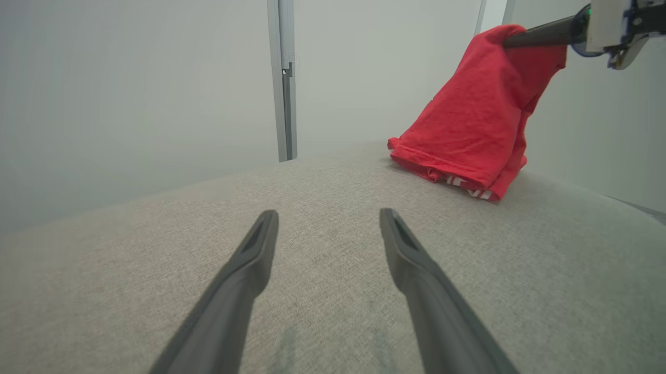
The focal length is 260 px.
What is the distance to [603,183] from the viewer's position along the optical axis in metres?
0.858

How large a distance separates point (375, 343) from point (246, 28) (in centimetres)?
65.3

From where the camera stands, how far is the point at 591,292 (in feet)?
0.591

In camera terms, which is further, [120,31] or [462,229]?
[120,31]

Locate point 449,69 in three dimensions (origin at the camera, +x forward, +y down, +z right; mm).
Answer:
(1073, -555, 500)

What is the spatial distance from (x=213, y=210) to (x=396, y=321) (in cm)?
19.2

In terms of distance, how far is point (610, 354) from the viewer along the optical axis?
0.463 ft

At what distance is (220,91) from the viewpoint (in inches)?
21.96

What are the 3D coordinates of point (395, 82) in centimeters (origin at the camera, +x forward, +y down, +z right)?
(91.3, -42.2, 22.5)

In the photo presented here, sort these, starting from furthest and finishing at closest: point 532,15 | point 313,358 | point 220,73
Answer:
point 532,15 → point 220,73 → point 313,358

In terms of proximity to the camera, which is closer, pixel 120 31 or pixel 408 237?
pixel 408 237

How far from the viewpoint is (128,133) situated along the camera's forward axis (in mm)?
473

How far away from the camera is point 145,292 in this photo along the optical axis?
15.8cm

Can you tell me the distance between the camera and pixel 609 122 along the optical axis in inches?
31.50

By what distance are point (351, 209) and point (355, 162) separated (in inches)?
5.79

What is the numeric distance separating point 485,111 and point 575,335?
23.5 cm

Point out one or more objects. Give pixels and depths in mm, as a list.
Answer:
- garment (479, 124): 295 mm
- grey upright post (283, 77): 656 mm

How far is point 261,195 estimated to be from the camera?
27.4cm
